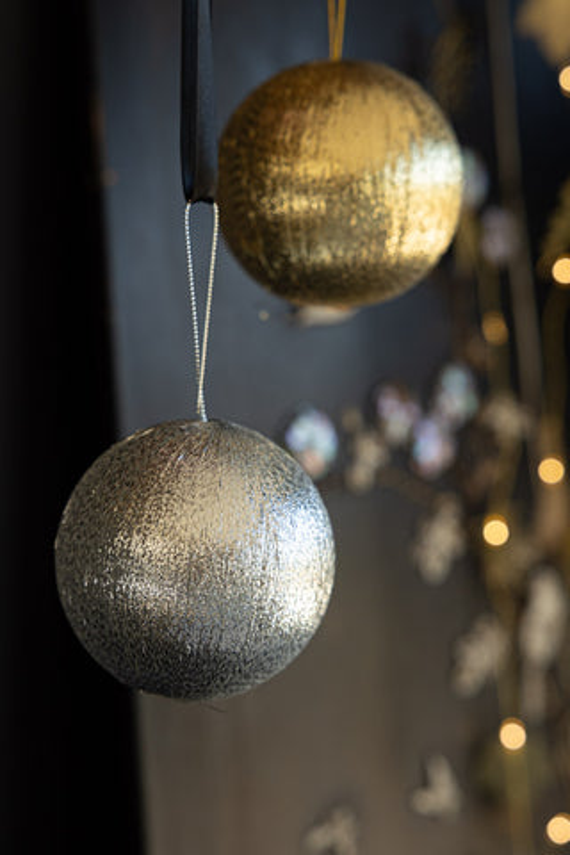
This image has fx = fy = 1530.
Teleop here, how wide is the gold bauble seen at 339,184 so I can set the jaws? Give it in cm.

Just about 8 cm.

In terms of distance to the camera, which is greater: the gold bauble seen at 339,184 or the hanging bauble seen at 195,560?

Farther: the gold bauble

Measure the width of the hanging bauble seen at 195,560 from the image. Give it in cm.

Somewhere near 8 cm.

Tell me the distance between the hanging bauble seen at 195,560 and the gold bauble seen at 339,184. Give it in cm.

Roughly 14 cm.

